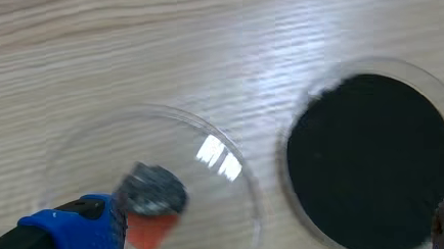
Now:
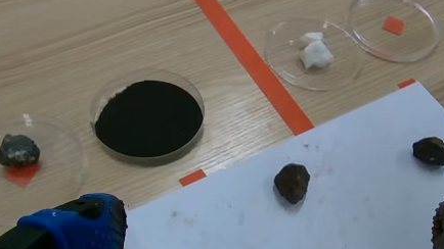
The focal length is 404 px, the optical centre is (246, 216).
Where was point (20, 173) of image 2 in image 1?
[146, 230]
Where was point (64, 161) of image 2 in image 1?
[224, 219]
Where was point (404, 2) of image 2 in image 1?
out of view
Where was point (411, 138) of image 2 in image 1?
out of view
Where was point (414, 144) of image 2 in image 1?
out of view
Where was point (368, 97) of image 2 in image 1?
out of view
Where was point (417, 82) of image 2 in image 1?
out of view
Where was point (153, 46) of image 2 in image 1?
out of view
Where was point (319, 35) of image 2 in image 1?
out of view
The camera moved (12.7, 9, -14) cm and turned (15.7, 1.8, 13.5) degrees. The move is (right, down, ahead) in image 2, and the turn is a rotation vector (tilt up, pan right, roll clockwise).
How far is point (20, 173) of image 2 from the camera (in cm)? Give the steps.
Match in image 1: (146, 230)
Lens distortion: small
Without the rotation = (146, 230) rotated by (-15.7, -1.8, -13.5) degrees = (146, 371)
Shift in y = 371 - 173 = 198 px
Pixels from centre = 371 - 216 = 155 px
Depth = (focal length · move down - pixels from centre · move ahead) / shift = (404 · 9 - 155 · (-14)) / 198 = (3636 - (-2170)) / 198 = 5806 / 198 = 29.3 cm
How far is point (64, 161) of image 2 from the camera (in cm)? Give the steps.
Match in image 1: (224, 219)
Lens distortion: small
Without the rotation = (224, 219) rotated by (-15.7, -1.8, -13.5) degrees = (225, 339)
Shift in y = 339 - 161 = 178 px
Pixels from centre = 339 - 216 = 123 px
Depth = (focal length · move down - pixels from centre · move ahead) / shift = (404 · 9 - 123 · (-14)) / 178 = (3636 - (-1722)) / 178 = 5358 / 178 = 30.1 cm
